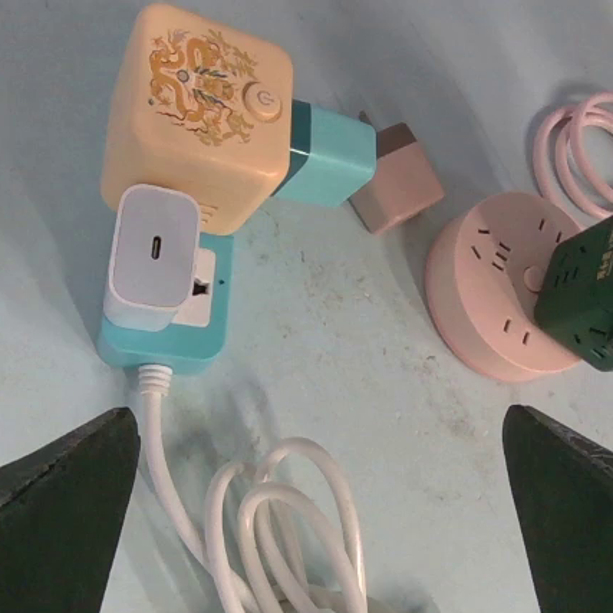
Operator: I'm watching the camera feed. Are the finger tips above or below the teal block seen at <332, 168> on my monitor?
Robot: Below.
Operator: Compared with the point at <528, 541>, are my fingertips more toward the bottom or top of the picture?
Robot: Top.
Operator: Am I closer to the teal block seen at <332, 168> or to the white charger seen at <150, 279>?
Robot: The white charger.
